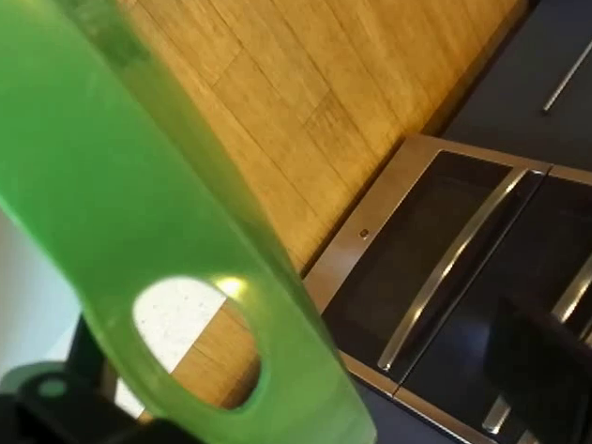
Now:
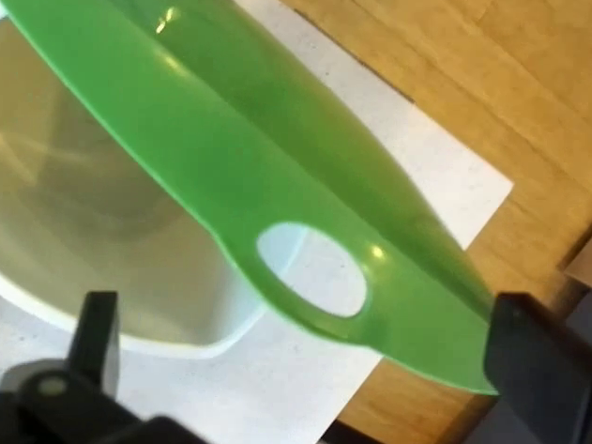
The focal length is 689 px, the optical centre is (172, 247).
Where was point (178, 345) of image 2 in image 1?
out of view
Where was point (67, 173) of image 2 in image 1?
out of view
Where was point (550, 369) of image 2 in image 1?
on the gripper
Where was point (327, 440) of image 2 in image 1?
out of view
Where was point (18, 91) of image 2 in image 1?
out of view
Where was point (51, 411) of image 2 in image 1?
on the gripper
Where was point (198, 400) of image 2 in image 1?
out of view
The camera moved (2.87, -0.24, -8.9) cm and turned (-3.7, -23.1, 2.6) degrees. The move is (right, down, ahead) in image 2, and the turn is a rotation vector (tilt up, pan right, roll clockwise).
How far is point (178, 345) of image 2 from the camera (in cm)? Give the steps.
Match in image 1: out of view, so can't triangulate
Estimated depth ≈ 46.7 cm
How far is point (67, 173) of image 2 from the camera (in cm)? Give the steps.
Match in image 1: out of view, so can't triangulate
Estimated depth ≈ 62.0 cm
